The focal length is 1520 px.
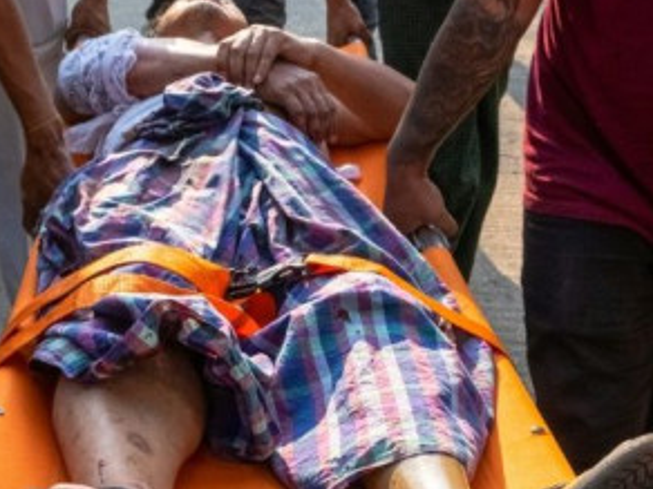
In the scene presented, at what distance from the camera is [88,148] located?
12.8 feet

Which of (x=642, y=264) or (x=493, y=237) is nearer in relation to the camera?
(x=642, y=264)

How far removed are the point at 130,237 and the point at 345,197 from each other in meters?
0.50

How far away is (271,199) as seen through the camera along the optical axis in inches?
129

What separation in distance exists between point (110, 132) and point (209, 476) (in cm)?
137

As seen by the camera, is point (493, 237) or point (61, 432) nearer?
point (61, 432)

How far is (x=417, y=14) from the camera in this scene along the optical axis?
4.48 metres

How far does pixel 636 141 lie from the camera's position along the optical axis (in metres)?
2.68

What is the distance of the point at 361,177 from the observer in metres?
3.86

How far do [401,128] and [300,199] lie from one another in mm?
329

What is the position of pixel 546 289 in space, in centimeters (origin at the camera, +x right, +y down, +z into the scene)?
(40, 8, 279)

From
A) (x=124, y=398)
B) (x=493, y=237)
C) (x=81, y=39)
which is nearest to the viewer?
(x=124, y=398)

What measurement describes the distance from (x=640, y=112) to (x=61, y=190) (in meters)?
1.25

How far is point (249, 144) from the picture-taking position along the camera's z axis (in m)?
3.54

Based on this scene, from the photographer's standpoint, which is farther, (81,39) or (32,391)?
(81,39)

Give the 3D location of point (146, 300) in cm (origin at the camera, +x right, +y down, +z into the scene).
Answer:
(-31, 9, 258)

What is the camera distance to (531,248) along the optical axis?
2841 mm

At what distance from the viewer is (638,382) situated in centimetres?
281

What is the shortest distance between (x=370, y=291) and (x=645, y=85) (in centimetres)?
61

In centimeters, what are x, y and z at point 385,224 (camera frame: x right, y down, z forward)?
(12, -4, 317)

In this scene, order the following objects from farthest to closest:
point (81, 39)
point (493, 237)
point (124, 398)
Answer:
1. point (493, 237)
2. point (81, 39)
3. point (124, 398)

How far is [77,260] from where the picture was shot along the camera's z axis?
305 centimetres

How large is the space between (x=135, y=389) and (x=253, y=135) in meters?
1.17
